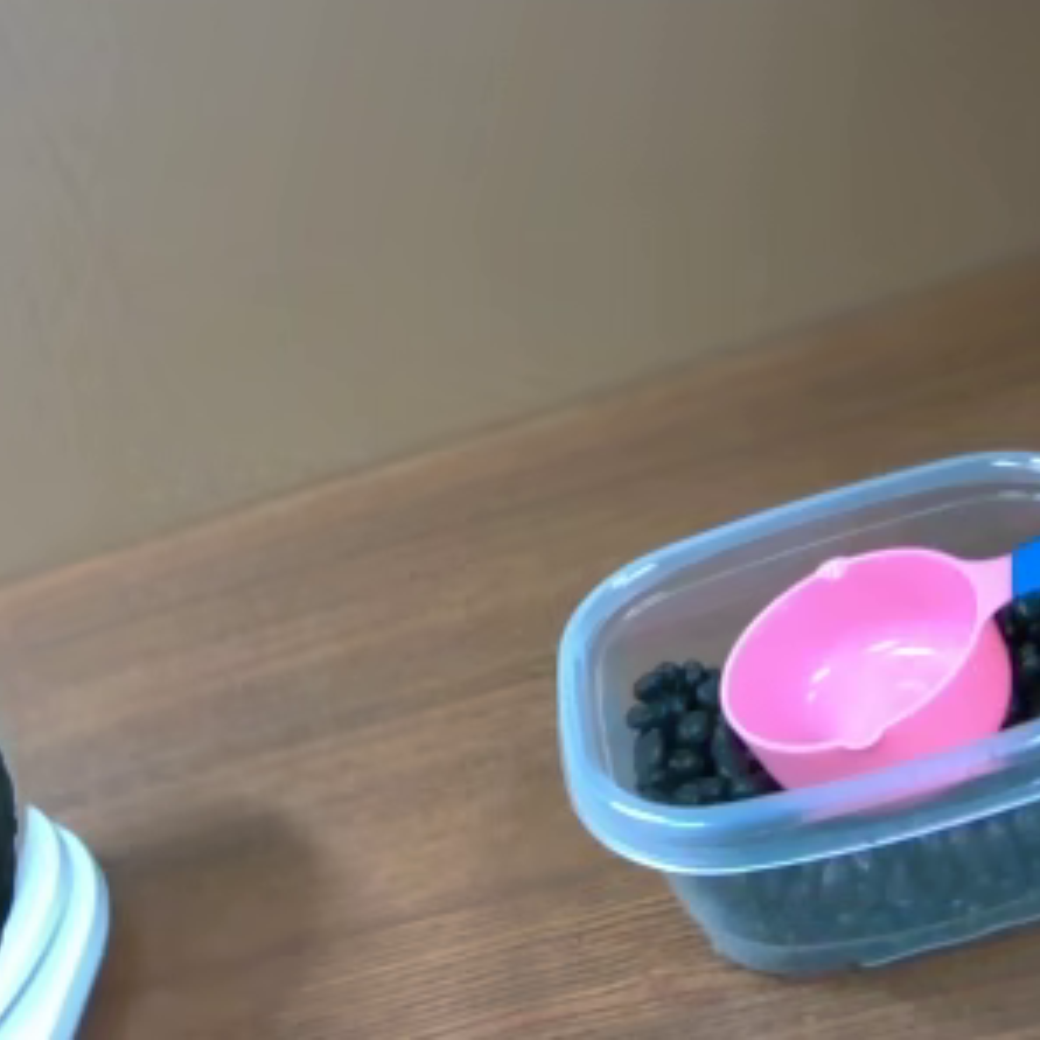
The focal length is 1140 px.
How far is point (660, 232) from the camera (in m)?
0.60
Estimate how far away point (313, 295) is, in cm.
60.8
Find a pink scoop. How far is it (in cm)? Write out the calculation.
Pixel: (870, 670)
Endpoints: (726, 668), (1010, 668)
Size in the image = 1010 - 726 = 284 px
True size ≈ 7.4 cm
Distance from the camera = focal length * true size / size in the image = 1140 * 7.4 / 284 = 29.7 cm
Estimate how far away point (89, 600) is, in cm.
60.7
